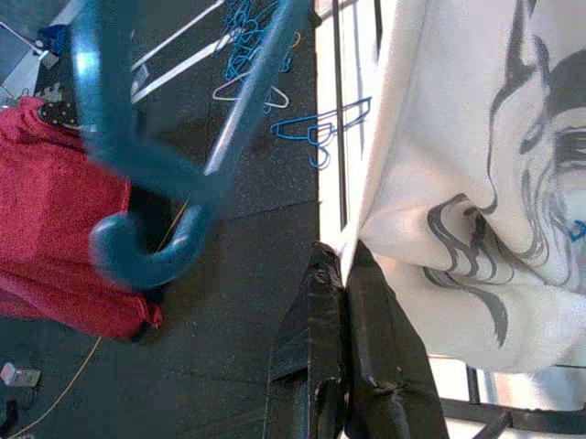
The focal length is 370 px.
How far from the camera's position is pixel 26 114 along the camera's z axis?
39.94 inches

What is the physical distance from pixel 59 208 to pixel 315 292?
1.150 m

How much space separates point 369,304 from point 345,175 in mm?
858

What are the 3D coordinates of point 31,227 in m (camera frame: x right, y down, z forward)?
(-0.718, 0.026, 0.991)

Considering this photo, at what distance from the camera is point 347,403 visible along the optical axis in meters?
0.062

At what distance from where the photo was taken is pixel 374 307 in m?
0.072

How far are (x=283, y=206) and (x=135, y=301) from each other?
0.590 meters

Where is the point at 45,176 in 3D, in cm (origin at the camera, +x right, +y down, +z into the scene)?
(-70.6, -11.7, 102.9)

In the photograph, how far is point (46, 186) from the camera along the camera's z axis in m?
1.020

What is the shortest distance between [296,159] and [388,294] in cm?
96.2

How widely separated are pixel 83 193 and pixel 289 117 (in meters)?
0.633

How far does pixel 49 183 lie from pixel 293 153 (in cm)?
68.6

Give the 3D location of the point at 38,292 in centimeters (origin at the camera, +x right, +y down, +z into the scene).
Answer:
(-73.0, 21.2, 103.7)

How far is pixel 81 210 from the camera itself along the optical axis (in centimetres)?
104.2

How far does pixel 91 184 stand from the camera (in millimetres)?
1071

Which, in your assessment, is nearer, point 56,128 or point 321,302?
point 321,302

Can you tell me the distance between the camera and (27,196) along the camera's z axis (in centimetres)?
101.9

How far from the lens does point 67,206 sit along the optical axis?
1027mm

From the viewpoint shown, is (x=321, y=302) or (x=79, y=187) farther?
(x=79, y=187)

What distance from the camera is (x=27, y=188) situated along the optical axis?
1.026 m

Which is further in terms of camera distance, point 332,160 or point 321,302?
point 332,160
